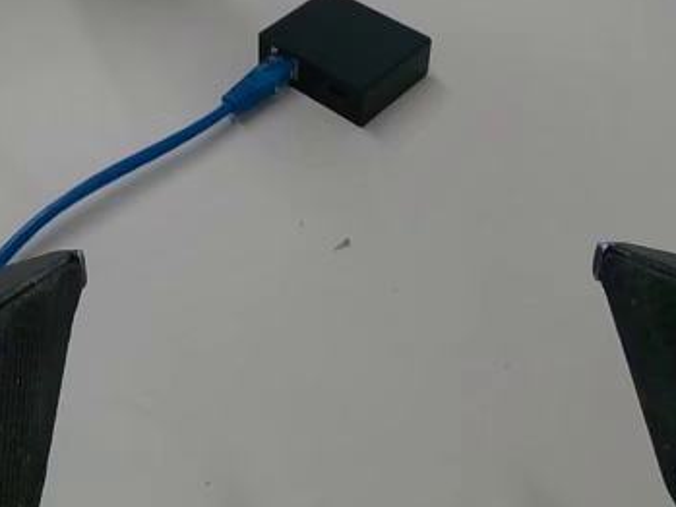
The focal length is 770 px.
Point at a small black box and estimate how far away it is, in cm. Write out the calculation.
Position in the image: (359, 59)
Endpoints: (278, 23), (408, 88)
Size in pixels = √((408 − 278)² + (88 − 23)²) = 145 px
True size ≈ 5.8 cm
Distance from the camera = focal length × true size ÷ size in pixels = 770 × 5.8 ÷ 145 = 30.8 cm
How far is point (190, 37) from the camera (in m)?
0.335
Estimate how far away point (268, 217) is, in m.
0.270
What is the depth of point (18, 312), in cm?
7.8
